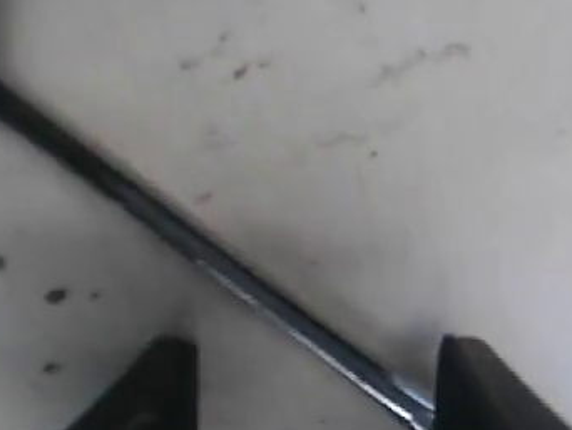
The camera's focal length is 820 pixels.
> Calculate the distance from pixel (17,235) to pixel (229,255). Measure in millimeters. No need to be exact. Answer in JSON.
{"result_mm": 26}
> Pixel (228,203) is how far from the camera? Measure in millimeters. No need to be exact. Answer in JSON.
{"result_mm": 104}
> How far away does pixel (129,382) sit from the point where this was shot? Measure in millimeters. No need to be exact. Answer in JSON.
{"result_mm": 101}
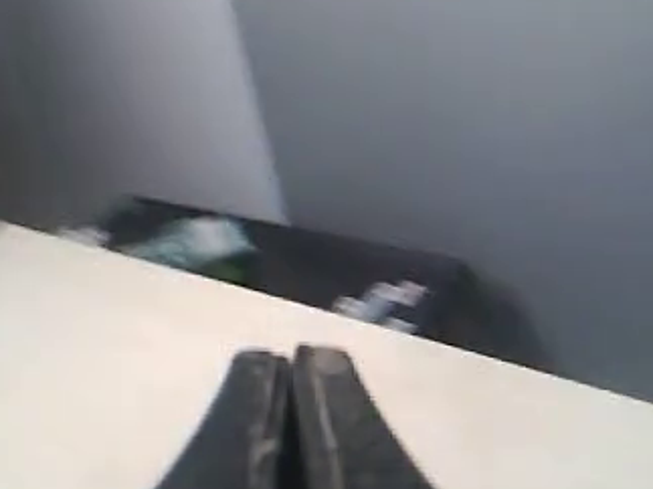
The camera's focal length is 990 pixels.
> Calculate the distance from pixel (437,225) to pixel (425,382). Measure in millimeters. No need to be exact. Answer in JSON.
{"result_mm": 374}
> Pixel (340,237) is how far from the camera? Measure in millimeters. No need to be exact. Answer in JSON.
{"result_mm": 1162}
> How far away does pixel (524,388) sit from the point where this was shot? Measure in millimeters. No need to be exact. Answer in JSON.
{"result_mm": 647}
